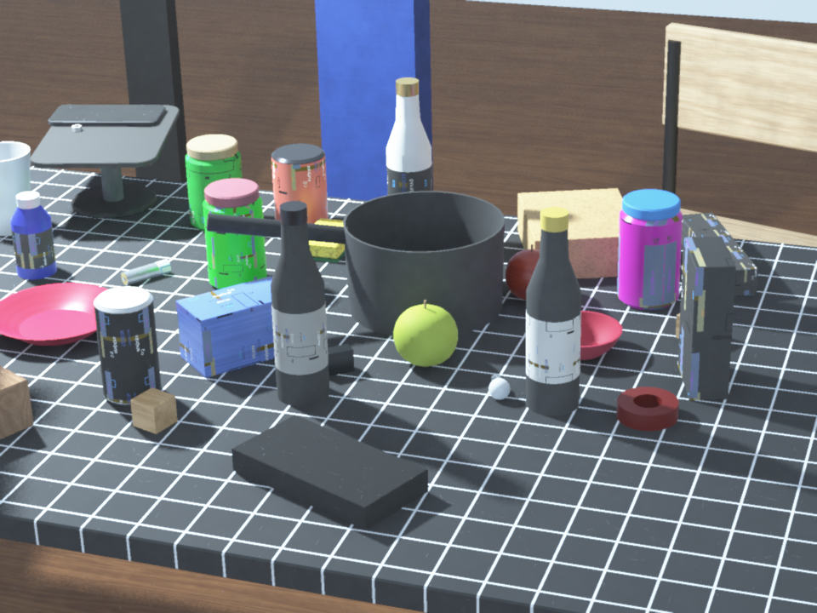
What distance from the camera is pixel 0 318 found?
2.19 m

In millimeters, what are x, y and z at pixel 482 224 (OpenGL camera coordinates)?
(94, 105, -2257)

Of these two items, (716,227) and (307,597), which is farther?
(307,597)

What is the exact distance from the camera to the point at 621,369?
6.768 ft

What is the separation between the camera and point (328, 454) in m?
1.85

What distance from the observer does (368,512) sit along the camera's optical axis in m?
1.75

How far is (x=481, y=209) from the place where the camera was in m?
2.25

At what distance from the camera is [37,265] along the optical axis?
2.33m

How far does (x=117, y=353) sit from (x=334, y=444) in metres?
0.29

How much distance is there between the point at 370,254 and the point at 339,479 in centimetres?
40.6

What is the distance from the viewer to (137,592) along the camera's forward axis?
3.26 meters

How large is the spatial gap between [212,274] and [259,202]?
114 millimetres

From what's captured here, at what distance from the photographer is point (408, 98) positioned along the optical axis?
231.7cm

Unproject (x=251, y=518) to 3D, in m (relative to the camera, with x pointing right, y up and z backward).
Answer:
(-0.158, -0.214, -1.786)

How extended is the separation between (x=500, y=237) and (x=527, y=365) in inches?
9.79

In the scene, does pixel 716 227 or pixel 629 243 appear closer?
pixel 629 243

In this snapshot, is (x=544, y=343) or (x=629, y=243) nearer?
(x=544, y=343)
